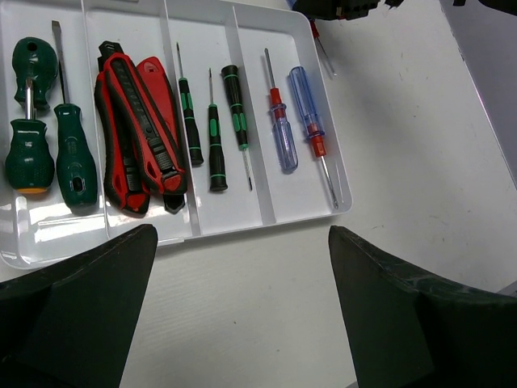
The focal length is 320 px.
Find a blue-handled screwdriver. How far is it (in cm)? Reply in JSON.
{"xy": [286, 149], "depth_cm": 37.4}
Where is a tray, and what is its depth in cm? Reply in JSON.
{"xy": [42, 234], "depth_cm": 27.3}
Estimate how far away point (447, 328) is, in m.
0.06
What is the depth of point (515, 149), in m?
0.60
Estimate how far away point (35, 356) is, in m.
0.07
